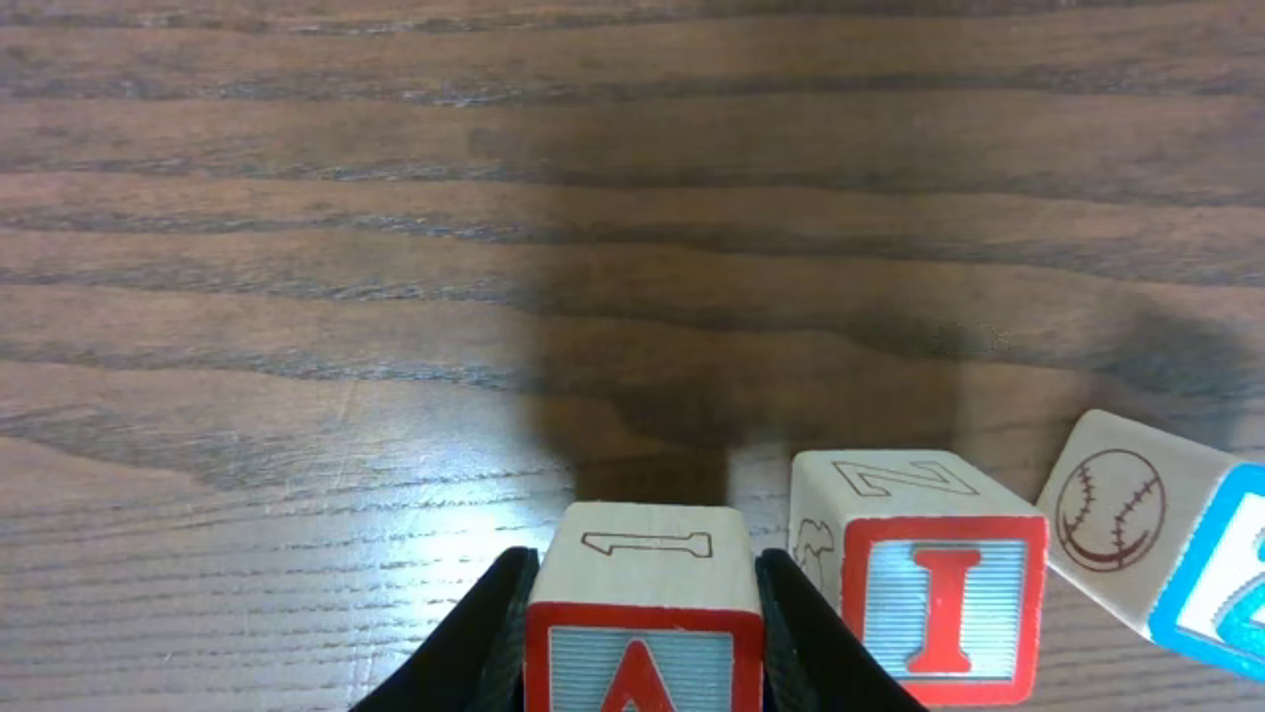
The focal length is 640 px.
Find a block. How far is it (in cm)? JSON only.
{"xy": [643, 604], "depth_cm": 7.7}
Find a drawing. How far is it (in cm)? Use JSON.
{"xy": [1109, 515], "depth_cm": 10.3}
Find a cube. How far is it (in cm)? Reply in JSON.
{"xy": [1153, 501], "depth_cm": 9.7}
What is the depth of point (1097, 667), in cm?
12.6
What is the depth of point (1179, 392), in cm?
11.7
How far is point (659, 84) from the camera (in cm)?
10.9
